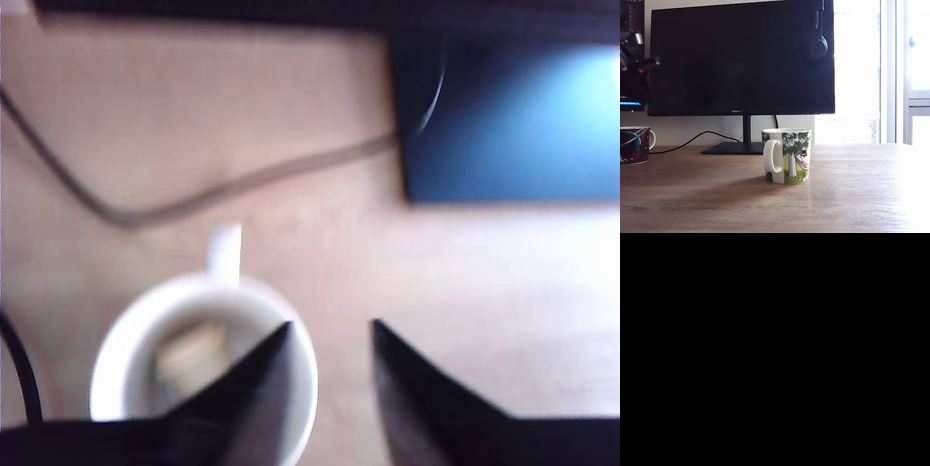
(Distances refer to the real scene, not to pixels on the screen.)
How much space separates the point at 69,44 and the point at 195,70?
0.086m

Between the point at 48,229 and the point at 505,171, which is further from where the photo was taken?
the point at 505,171

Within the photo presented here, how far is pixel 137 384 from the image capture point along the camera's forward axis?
200mm

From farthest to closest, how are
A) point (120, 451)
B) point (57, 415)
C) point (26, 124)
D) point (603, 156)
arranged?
1. point (603, 156)
2. point (26, 124)
3. point (57, 415)
4. point (120, 451)

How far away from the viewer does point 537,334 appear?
0.949ft

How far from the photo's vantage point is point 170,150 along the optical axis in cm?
29.1

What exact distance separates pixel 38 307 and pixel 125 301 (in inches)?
1.82

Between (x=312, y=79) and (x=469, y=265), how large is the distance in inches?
6.87

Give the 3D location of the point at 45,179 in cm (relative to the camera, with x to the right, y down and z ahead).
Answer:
(-16.1, -3.2, 27.2)

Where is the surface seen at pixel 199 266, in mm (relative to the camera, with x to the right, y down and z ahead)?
(-67, 21, 270)

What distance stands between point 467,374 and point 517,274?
0.078 m

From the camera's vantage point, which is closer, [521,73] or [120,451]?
[120,451]

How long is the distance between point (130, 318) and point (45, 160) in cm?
15.7

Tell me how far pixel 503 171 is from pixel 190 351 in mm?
244

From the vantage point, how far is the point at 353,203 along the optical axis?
0.300 meters

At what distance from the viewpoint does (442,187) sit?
305 mm

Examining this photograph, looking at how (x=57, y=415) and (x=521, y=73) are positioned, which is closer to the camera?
(x=57, y=415)

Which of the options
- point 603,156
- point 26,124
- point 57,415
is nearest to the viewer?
point 57,415

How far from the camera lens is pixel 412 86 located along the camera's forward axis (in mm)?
325

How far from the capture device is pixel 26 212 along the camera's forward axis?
10.39 inches

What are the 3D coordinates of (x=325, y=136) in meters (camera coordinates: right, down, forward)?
(0.012, -0.069, 0.313)

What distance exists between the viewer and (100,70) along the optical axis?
11.87 inches

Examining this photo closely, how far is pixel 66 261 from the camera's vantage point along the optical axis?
10.18 inches
